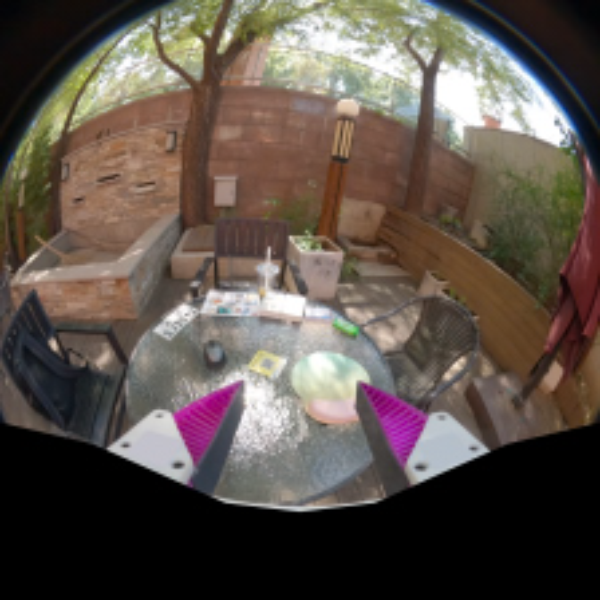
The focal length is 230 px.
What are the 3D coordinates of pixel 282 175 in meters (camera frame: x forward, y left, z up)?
(3.206, 0.271, 1.879)

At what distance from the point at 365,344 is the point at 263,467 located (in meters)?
0.522

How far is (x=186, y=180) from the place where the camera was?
8.589 ft

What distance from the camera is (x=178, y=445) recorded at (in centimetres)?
7.2

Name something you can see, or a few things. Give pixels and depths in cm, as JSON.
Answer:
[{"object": "brick wall", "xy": [269, 148], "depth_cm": 291.0}, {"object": "planter", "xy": [317, 261], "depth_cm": 207.6}]

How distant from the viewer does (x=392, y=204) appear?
3.819m

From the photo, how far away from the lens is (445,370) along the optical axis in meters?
1.027

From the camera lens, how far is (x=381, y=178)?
350.7cm

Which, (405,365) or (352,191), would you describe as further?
(352,191)

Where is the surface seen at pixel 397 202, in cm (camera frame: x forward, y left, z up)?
(380.9, -179.9, 179.4)

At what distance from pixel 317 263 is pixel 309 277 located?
14.6cm

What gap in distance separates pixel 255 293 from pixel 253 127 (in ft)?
9.973

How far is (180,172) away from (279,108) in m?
1.710

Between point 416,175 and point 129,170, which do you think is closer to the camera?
point 129,170

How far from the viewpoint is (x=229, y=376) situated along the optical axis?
58.5 centimetres

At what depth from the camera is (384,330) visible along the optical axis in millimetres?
2069

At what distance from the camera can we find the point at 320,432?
1.579 ft

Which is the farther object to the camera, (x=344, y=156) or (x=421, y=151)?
(x=421, y=151)
